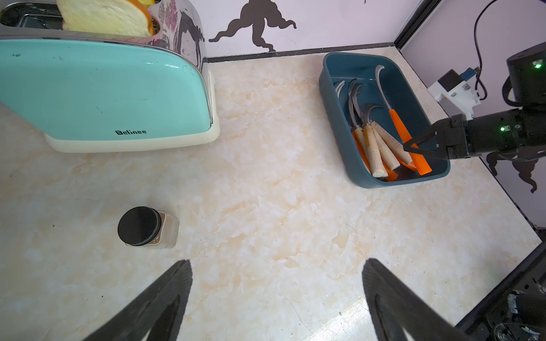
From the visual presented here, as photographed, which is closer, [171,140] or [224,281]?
[224,281]

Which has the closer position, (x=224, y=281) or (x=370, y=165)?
(x=224, y=281)

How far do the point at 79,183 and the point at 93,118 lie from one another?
0.12m

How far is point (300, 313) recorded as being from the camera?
316 millimetres

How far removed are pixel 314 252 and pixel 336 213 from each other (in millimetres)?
90

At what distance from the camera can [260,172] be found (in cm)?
39.9

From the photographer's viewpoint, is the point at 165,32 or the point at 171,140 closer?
the point at 165,32

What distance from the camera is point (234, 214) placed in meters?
0.35

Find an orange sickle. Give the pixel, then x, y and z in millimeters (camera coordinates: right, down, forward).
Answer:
[397,121], at (296, -95, 463)

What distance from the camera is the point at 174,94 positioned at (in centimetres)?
26.9

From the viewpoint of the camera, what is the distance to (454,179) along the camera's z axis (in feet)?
1.71

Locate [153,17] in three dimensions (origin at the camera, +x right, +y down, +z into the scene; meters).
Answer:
(-0.156, -0.175, 0.244)

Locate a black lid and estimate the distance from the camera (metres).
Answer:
(141, 225), 0.227 metres

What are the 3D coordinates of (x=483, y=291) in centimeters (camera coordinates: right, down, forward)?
(44.7, 25.9, 41.0)

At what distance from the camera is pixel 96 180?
326mm

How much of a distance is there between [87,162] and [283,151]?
362mm

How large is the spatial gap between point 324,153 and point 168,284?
412 mm

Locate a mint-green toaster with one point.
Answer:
(104, 95)

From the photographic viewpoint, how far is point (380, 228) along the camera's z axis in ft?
1.35

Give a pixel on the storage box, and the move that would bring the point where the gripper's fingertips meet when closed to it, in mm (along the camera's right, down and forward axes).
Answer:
(330, 118), offset (141, -156, 389)

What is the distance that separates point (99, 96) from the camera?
9.59 inches
